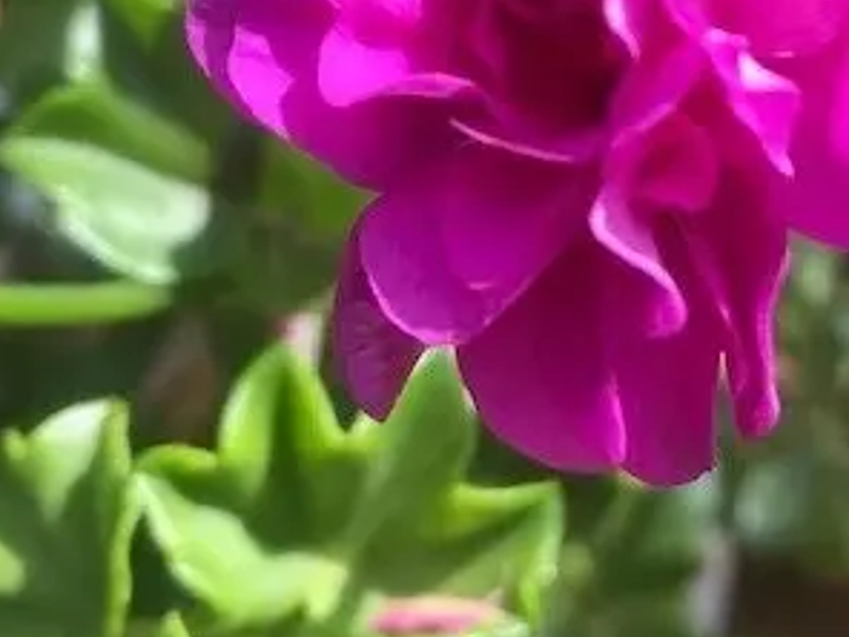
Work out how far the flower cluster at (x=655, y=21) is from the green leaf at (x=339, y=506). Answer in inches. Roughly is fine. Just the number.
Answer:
4
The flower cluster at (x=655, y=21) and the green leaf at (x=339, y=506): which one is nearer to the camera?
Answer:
flower cluster
